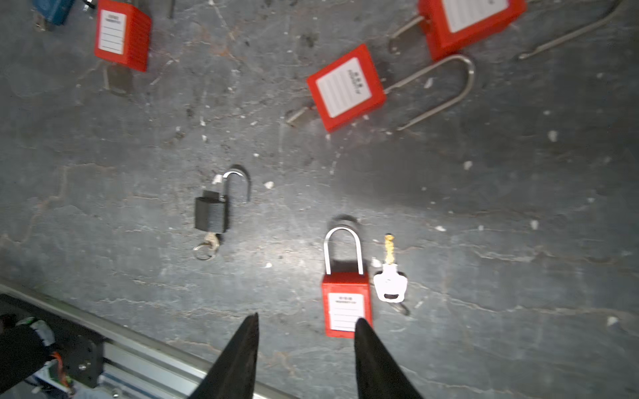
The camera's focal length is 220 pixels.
Would cropping away the right half of the photo leave the blue padlock at (52, 15) in it? Format: JSON
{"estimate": "yes"}
If a gradient fades the image to black at its bottom edge, which of the shackle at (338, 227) or the blue padlock at (52, 15) would be dimmed more? Format: JSON
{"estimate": "the shackle"}
To bring the shackle toward the blue padlock at (52, 15), should the gripper drag it leftward in the image? Format: JSON
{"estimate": "yes"}
